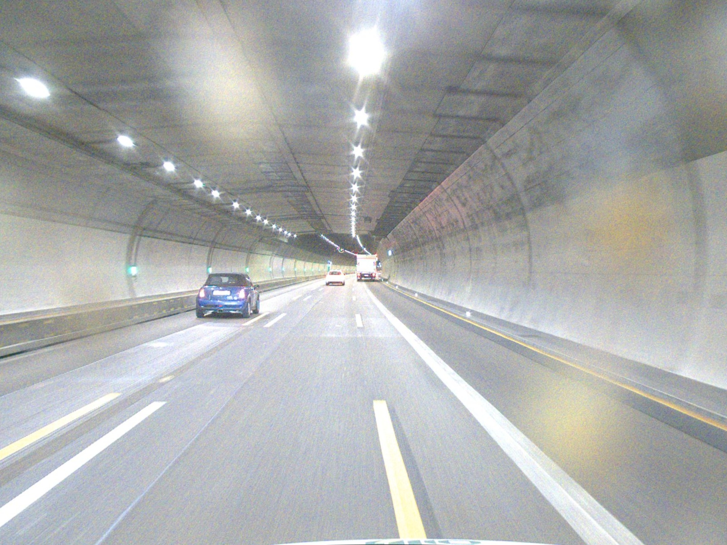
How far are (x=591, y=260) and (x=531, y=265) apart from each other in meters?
5.05

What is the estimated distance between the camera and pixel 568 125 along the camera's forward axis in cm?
1446

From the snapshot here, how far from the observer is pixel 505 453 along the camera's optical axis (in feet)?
20.2

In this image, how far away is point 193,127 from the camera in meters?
20.4

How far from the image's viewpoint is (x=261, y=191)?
36712 mm

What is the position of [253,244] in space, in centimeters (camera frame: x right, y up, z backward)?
(-1145, 284, -7689)

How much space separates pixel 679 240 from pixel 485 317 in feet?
39.4

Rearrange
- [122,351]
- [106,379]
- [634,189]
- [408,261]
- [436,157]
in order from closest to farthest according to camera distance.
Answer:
[106,379] < [634,189] < [122,351] < [436,157] < [408,261]

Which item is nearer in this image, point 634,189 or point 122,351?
point 634,189

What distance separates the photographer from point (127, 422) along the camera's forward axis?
7.34 meters

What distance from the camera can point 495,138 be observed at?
19308mm

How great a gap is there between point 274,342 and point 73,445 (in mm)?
9248

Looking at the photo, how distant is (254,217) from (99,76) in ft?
124

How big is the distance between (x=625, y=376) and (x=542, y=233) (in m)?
8.97

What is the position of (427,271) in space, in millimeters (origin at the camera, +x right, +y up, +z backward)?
(4128, 35, -47313)

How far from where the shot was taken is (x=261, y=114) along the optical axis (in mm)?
19018

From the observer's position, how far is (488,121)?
58.8ft

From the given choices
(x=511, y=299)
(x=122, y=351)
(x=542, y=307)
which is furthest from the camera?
(x=511, y=299)

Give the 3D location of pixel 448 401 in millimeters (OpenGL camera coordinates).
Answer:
(992, -1444, -8581)

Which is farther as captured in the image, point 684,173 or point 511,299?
point 511,299

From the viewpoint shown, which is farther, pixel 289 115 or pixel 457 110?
pixel 289 115

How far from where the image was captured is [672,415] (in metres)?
7.82

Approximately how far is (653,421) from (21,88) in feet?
44.7
